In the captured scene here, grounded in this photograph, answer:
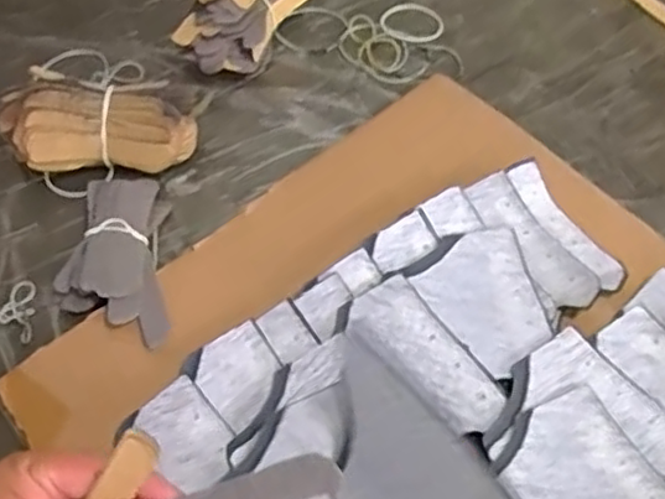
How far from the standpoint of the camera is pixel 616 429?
40.4 centimetres

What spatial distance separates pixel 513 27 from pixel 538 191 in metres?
0.180

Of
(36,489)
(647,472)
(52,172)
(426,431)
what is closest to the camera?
(426,431)

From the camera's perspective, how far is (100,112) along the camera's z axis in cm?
49.4

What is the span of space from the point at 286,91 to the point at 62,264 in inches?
8.12

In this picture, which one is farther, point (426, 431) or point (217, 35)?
point (217, 35)

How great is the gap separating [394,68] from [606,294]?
23.1 centimetres

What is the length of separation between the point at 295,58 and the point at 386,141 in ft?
0.369

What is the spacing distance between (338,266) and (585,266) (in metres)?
0.147

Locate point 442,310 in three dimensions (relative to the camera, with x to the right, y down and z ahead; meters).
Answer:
(0.062, 0.034, 0.449)

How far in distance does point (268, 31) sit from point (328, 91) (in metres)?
0.060

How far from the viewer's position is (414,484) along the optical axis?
31.2 cm

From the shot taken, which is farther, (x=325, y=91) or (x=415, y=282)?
(x=325, y=91)

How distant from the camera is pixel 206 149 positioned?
533mm

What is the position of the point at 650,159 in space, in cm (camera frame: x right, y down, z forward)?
(21.7, -6.2, 54.9)

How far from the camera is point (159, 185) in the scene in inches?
20.21

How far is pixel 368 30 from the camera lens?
60.9cm

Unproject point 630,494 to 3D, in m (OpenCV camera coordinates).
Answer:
(0.141, 0.116, 0.380)

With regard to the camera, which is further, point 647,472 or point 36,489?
point 647,472

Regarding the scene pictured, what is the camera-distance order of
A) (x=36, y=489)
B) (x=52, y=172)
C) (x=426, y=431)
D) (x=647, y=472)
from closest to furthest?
(x=426, y=431) → (x=36, y=489) → (x=647, y=472) → (x=52, y=172)

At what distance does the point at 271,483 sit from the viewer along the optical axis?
0.313 metres

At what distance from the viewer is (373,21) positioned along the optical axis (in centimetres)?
61.8

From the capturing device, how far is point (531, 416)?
407 millimetres
